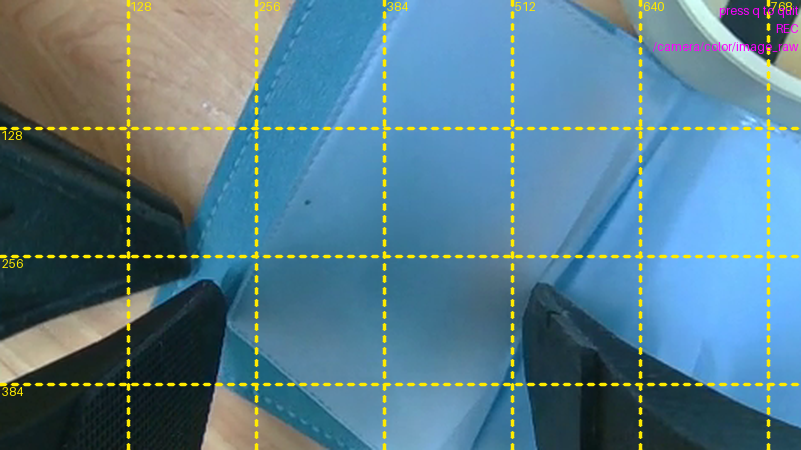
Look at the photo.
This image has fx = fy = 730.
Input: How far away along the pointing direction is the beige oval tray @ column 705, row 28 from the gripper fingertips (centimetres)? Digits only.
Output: 0.6
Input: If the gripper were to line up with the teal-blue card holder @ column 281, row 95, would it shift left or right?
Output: left
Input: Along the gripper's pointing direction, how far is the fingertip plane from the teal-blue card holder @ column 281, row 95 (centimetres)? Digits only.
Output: 3.4
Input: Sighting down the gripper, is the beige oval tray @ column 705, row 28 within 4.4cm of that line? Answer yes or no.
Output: No.
